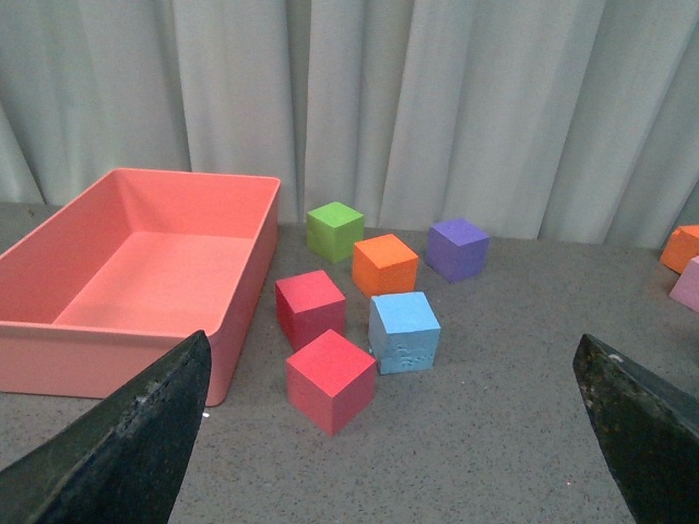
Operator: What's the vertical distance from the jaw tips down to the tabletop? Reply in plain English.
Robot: The tool tip's height over the tabletop is 27.6 centimeters.
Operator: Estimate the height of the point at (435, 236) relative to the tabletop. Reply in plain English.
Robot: Relative to the tabletop, the height of the point at (435, 236) is 5.4 centimeters.
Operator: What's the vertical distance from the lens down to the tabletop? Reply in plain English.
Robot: The lens's height over the tabletop is 34.7 centimeters.
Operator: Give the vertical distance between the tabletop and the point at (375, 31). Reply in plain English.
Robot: Measured up from the tabletop, the point at (375, 31) is at 29.3 centimeters.
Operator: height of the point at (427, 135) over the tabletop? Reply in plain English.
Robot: Measured up from the tabletop, the point at (427, 135) is at 16.8 centimeters.
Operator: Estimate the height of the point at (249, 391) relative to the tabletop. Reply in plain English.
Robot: Measured up from the tabletop, the point at (249, 391) is at 0.0 centimeters.
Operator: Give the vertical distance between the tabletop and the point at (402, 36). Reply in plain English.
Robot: The point at (402, 36) is 28.9 centimeters above the tabletop.
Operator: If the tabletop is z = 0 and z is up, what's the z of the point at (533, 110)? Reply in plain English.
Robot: Measured up from the tabletop, the point at (533, 110) is at 21.2 centimeters.
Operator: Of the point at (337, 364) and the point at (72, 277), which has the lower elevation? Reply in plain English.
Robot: The one that's lower is the point at (72, 277).
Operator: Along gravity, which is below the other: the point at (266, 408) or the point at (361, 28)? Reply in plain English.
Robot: The one that's lower is the point at (266, 408).
